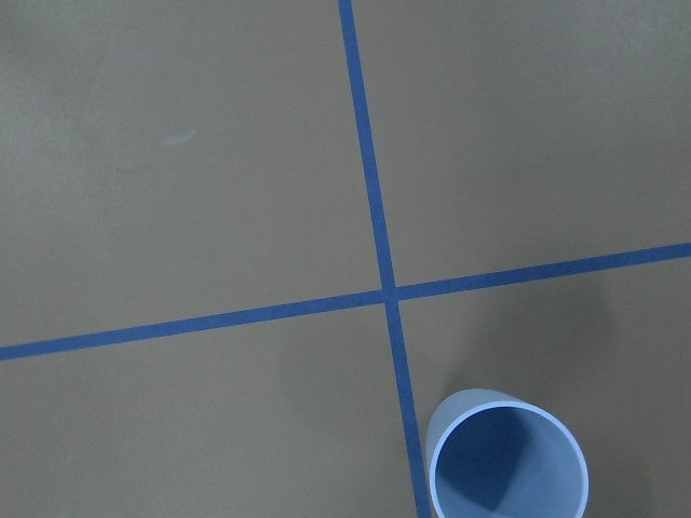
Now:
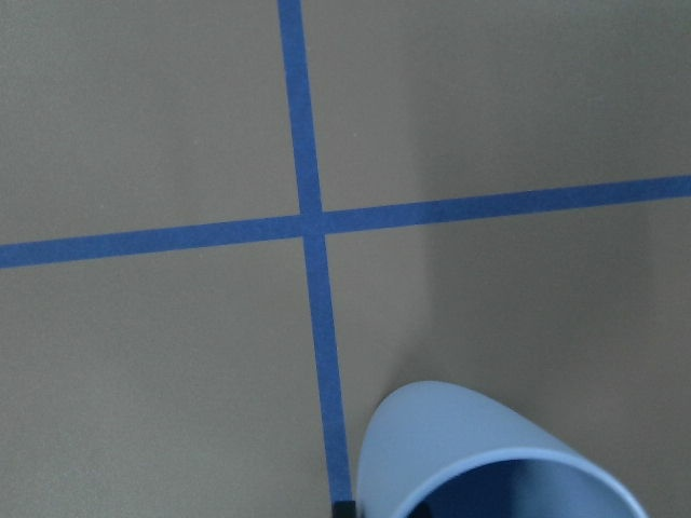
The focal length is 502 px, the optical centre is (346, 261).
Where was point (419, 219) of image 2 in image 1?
[455, 289]
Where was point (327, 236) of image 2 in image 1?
[400, 302]
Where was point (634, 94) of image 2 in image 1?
[587, 204]
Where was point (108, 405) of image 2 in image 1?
[271, 411]
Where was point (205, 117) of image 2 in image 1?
[324, 235]
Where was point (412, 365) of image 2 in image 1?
[458, 381]
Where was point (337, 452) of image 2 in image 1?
[413, 440]
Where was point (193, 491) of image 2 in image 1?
[323, 466]
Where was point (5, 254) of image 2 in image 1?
[212, 320]
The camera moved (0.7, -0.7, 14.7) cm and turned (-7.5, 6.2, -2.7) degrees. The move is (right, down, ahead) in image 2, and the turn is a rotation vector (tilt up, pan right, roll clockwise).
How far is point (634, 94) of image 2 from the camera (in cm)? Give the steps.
Match in image 1: (587, 204)
Lens distortion: small
Without the rotation = (587, 204) rotated by (7.5, -6.2, 2.7) degrees = (531, 150)
Shift in x = 531 - 634 = -103 px
Pixels from centre = 531 - 346 = 185 px
Depth = (focal length · move right - pixels from centre · move ahead) / shift = (502 · 0.7 - 185 · 14.7) / (-103) = (351.4 - 2719.5) / (-103) = -2368.1 / (-103) = 23.0 cm
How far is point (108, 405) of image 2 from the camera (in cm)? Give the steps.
Match in image 1: (271, 411)
Lens distortion: small
Without the rotation = (271, 411) rotated by (7.5, -6.2, 2.7) degrees = (212, 339)
Shift in x = 212 - 108 = 104 px
Pixels from centre = 212 - 346 = -134 px
Depth = (focal length · move right - pixels from centre · move ahead) / shift = (502 · 0.7 - (-134) · 14.7) / 104 = (351.4 - (-1969.8)) / 104 = 2321.2 / 104 = 22.3 cm
